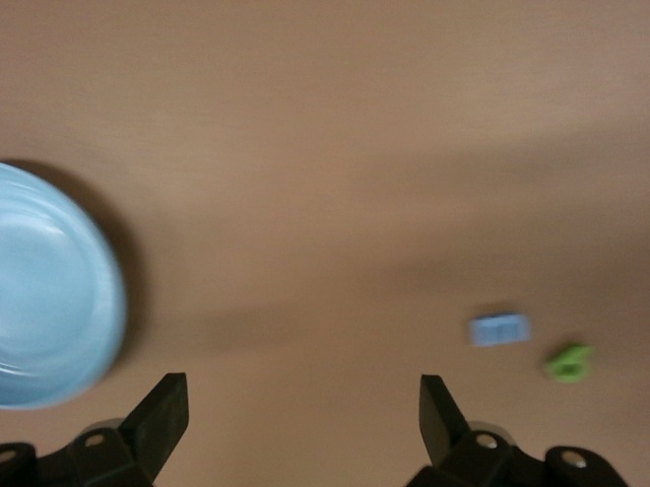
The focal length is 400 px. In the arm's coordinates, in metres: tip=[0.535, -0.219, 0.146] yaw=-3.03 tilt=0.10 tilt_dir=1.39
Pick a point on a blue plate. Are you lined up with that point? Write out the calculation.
Blue plate: pixel (62, 286)
Spot straight below the gripper: (320, 290)
Gap right in the picture ≈ -0.209 m
Gap up in the picture ≈ 0.007 m
Picture right, in the arm's axes = (cos(yaw), sin(yaw)) = (cos(-3.03), sin(-3.03)) = (-0.994, -0.111)
Picture up, in the arm's axes = (-sin(yaw), cos(yaw)) = (0.111, -0.994)
Move = gap right × picture right + gap up × picture up = -0.209 × (-0.994, -0.111) + 0.007 × (0.111, -0.994) = (0.209, 0.016) m
New position = tip + move = (0.535, -0.219) + (0.209, 0.016) = (0.744, -0.203) m
Length of the move = √(0.209² + 0.016²) = 0.210 m
Lined up (within 0.02 m)? 0.210 ≥ 0.02, so no
